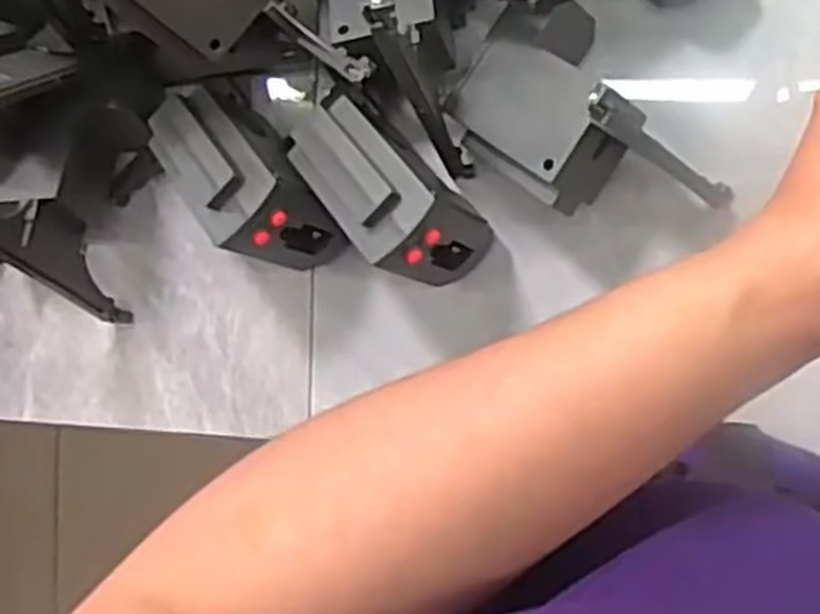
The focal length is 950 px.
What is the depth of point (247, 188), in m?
0.42
